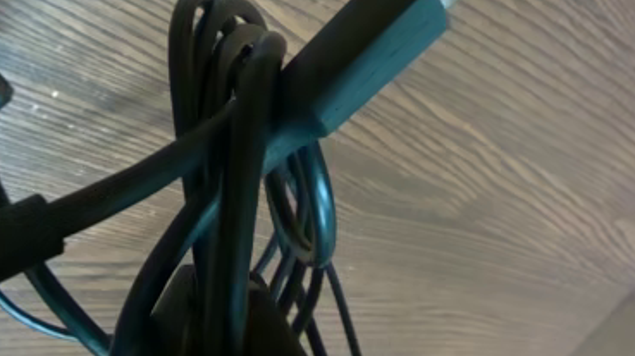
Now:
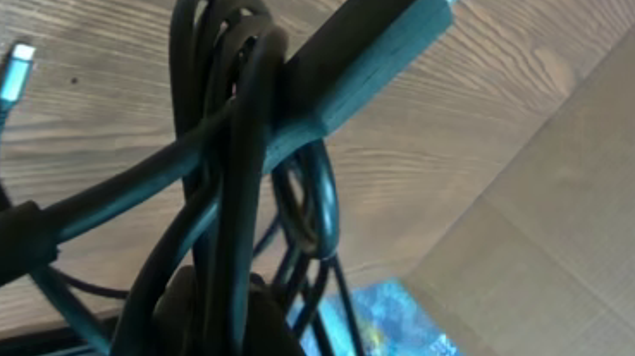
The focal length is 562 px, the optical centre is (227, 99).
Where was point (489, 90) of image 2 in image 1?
[566, 257]
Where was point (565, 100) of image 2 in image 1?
out of view
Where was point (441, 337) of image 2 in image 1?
out of view
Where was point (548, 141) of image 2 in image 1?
[632, 316]
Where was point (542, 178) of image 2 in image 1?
out of view
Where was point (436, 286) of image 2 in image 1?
out of view
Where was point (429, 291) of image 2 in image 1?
out of view
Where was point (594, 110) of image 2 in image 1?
out of view
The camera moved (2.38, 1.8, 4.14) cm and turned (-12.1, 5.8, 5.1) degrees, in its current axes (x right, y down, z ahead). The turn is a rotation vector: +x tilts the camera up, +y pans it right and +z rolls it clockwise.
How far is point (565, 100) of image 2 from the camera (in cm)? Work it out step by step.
Same point in image 1: out of view, so can't triangulate
Estimated depth ~ 81.9 cm
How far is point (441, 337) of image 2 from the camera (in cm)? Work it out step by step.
Same point in image 1: out of view, so can't triangulate
Estimated depth ~ 93.1 cm
